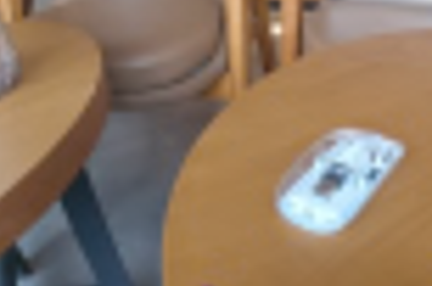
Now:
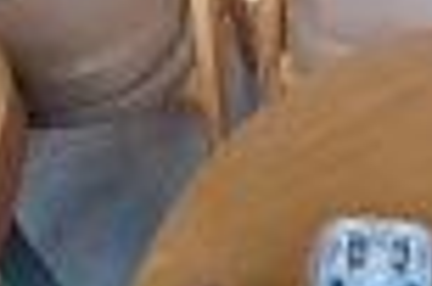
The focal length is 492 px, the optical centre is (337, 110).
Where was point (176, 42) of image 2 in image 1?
[214, 50]
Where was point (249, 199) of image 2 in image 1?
[265, 110]
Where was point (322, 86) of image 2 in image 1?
[317, 60]
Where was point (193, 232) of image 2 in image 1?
[231, 124]
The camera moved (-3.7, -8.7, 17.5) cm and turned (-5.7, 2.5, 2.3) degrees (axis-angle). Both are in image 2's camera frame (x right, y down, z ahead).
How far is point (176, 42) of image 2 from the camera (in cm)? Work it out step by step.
Same point in image 1: (214, 50)
Lens distortion: too large to triangulate
Depth ~ 70.1 cm
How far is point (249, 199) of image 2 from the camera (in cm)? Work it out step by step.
Same point in image 1: (265, 110)
Lens distortion: small
With the camera's turn undone = (265, 110) rotated by (5.7, -2.5, -2.3) degrees = (242, 64)
Parallax in y = 64 - 199 = -135 px
Pixels from centre = 64 - 110 = -46 px
Depth = (focal length * move down - pixels from centre * move ahead) / parallax = (492 * (-8.7) - (-46) * 17.5) / (-135) = (-4280.4 - (-805)) / (-135) = -3475.4 / (-135) = 25.7 cm
